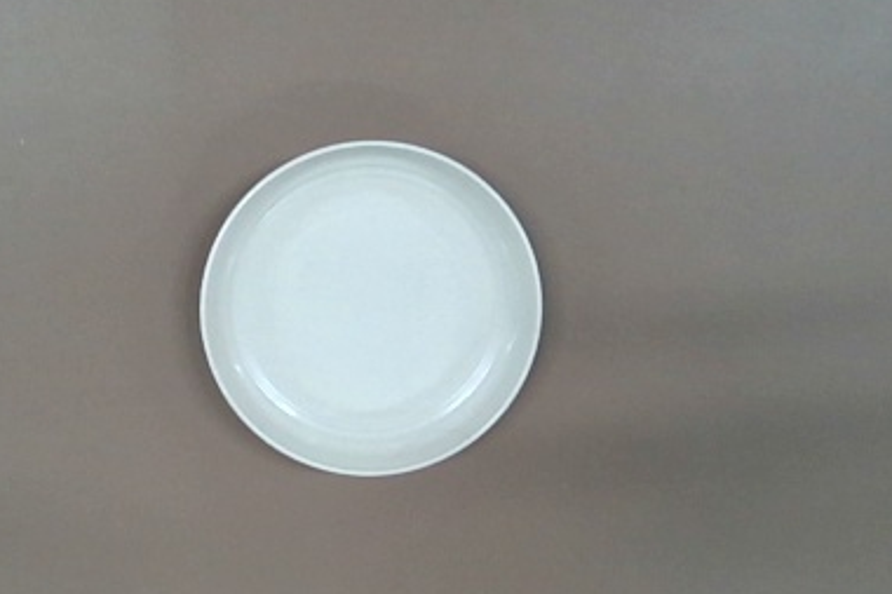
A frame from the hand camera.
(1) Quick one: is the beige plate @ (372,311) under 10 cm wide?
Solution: no
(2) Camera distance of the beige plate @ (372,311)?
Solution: ~21.6 in
